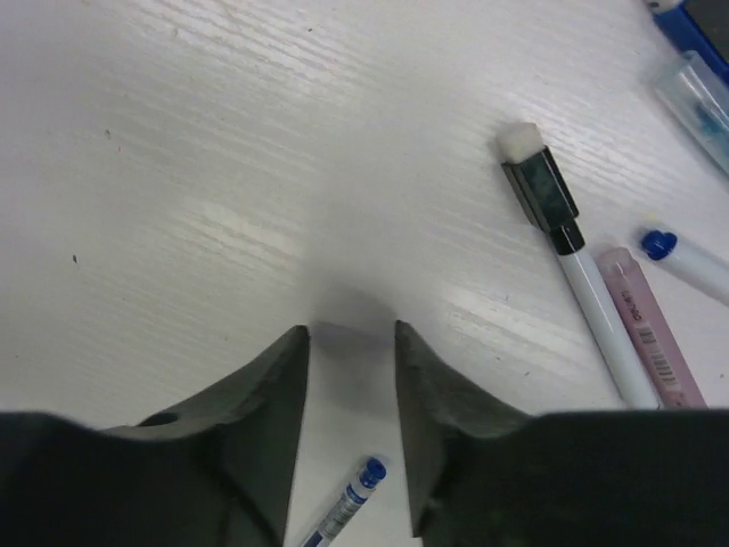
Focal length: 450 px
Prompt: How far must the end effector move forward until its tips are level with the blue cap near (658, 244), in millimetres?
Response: 15

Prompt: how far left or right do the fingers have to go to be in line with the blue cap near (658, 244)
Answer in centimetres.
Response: 9.6 right

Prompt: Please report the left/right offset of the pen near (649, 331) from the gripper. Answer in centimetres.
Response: 9.7 right

